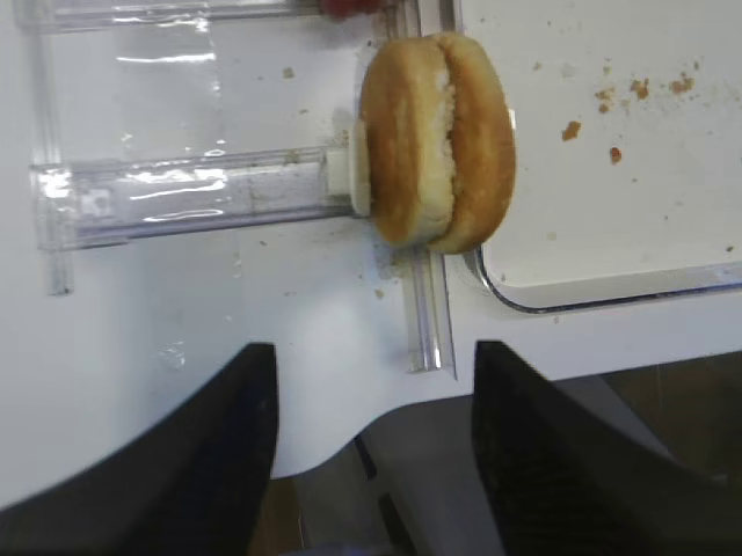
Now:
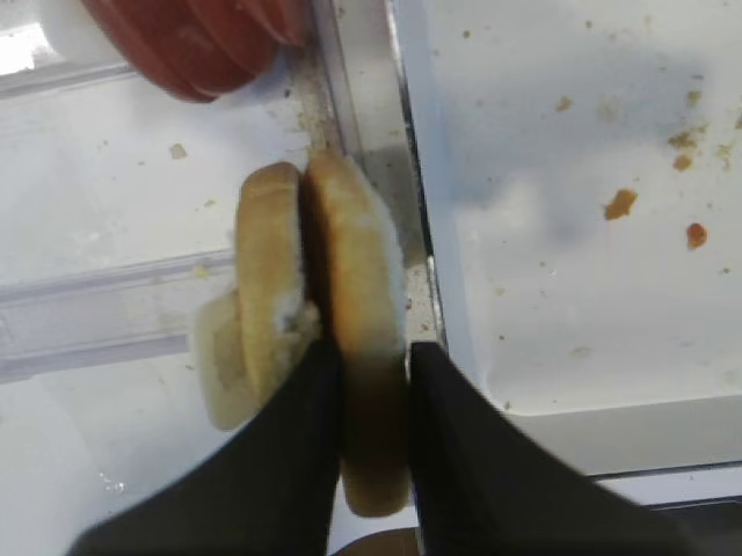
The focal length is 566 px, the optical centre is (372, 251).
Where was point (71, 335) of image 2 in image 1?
[171, 210]
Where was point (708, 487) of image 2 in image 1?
[642, 353]
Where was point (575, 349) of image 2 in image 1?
[548, 233]
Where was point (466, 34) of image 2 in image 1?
[483, 20]
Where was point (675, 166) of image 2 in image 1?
[599, 110]
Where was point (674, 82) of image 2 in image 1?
[595, 60]
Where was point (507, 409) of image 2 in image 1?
[503, 281]
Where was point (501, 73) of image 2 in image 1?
[501, 44]
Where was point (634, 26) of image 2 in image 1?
[572, 26]
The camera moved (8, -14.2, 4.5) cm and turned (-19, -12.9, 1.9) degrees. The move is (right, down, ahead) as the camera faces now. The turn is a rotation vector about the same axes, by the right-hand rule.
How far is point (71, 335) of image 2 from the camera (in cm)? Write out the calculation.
Same point in image 1: (171, 210)
Lens distortion: small
With the camera's turn undone = (171, 210) rotated by (19, 12.9, -1.9) degrees = (292, 21)
Parallax in y = 21 - 335 = -314 px
Pixels from centre = 21 - 251 = -230 px
Depth = (focal length · move down - pixels from centre · move ahead) / parallax = (566 · (-14.2) - (-230) · 4.5) / (-314) = (-8037.2 - (-1035)) / (-314) = -7002.2 / (-314) = 22.3 cm
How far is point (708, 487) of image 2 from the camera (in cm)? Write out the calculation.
Same point in image 1: (642, 353)
Lens distortion: small
With the camera's turn undone = (642, 353) rotated by (19, 12.9, -1.9) degrees = (821, 151)
Parallax in y = 151 - 487 = -336 px
Pixels from centre = 151 - 251 = -100 px
Depth = (focal length · move down - pixels from centre · move ahead) / parallax = (566 · (-14.2) - (-100) · 4.5) / (-336) = (-8037.2 - (-450)) / (-336) = -7587.2 / (-336) = 22.6 cm
